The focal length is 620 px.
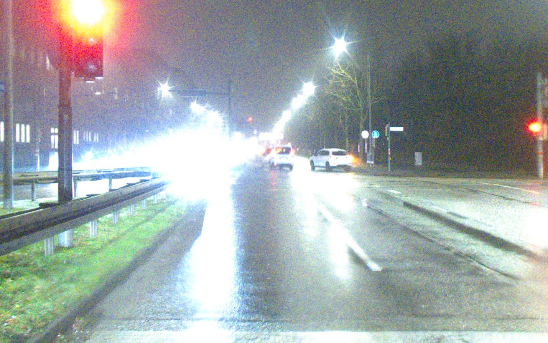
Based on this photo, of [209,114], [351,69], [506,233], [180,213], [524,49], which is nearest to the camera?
[506,233]

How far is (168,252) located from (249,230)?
3092 millimetres

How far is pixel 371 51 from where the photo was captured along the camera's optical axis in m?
55.6

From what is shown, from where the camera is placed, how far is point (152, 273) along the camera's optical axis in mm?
8066

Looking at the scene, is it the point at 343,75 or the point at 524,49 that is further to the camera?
the point at 343,75

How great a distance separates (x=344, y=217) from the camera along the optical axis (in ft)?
47.3

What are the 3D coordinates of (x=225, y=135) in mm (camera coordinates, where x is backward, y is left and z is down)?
(-42118, 3297, -2348)

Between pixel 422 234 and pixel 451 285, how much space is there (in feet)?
15.1

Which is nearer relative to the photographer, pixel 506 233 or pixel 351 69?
pixel 506 233

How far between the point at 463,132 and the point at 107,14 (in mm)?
56376

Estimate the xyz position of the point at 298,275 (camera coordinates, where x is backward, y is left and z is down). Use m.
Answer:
(-7.91, -0.32, 1.26)

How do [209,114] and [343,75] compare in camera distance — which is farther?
[343,75]

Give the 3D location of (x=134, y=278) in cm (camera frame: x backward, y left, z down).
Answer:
(-761, 171, 124)

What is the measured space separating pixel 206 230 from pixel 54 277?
566 cm

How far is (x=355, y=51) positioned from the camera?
5750 cm

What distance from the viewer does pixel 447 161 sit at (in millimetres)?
55196

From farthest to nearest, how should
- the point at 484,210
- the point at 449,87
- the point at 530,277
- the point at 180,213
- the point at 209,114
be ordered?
the point at 449,87, the point at 209,114, the point at 484,210, the point at 180,213, the point at 530,277

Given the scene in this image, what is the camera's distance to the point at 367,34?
5559cm

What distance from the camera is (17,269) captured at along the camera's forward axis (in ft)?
22.2

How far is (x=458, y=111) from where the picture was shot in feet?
210

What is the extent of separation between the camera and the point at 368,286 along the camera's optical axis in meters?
7.23

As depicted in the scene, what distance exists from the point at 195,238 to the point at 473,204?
9.68 m

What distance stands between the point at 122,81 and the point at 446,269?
61.8 m
